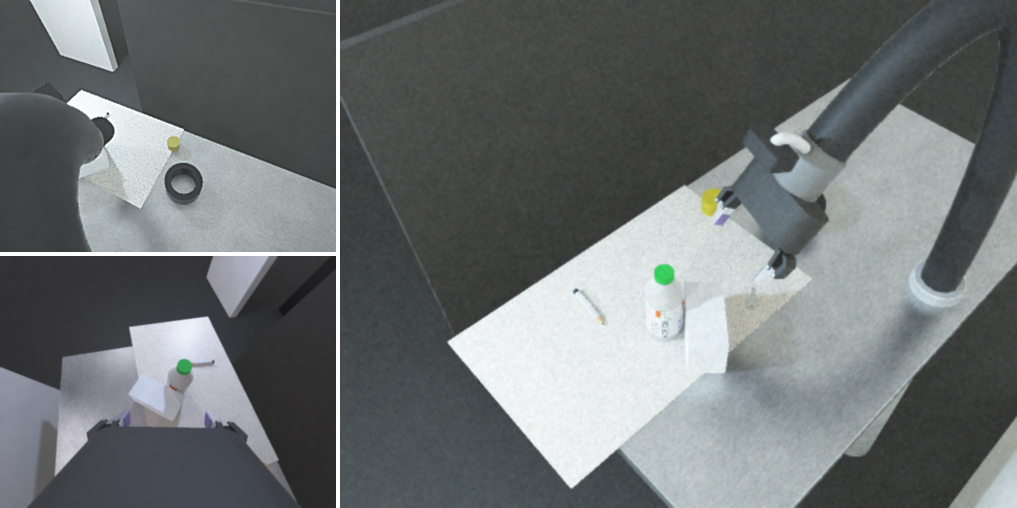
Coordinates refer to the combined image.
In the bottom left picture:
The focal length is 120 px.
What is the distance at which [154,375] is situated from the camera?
37.7 cm

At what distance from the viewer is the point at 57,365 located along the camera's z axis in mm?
1041

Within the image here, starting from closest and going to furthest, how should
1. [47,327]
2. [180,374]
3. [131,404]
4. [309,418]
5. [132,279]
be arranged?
1. [180,374]
2. [131,404]
3. [309,418]
4. [47,327]
5. [132,279]

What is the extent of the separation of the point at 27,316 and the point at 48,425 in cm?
143.7

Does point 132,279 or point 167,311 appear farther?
point 132,279

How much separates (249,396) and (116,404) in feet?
2.513

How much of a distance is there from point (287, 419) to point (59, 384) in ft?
4.966

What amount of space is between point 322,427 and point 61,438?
84.6cm

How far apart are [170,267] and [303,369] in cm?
206.0

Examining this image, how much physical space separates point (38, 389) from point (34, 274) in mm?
1966

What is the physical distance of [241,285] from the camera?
1.175 metres

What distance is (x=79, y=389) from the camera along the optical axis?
1.138 feet

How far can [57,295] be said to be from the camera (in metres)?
1.342

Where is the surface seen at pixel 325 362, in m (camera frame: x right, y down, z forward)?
(0.527, -0.065, 0.401)

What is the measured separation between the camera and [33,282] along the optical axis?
4.561 feet

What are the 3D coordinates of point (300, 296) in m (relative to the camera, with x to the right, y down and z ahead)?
(1.439, -0.920, 1.295)

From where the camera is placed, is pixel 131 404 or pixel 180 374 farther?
pixel 131 404

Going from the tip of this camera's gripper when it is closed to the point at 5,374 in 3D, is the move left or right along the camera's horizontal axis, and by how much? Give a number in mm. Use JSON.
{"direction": "left", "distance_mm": 515}

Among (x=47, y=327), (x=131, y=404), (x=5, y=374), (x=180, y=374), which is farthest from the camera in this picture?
(x=47, y=327)

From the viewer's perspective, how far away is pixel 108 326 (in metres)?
1.231

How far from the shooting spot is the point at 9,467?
1.124ft

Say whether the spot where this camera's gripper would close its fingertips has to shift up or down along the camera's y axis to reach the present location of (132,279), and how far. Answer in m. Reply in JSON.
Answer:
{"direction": "up", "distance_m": 1.372}

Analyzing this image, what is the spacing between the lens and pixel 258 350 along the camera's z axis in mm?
621

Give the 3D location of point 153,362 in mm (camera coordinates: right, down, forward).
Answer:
(-46, -64, 394)

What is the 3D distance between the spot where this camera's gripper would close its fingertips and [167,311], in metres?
1.478

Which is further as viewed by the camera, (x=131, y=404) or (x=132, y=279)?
(x=132, y=279)

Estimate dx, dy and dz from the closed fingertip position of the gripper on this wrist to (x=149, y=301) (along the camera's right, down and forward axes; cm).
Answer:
(-22.0, -99.9, 124.1)
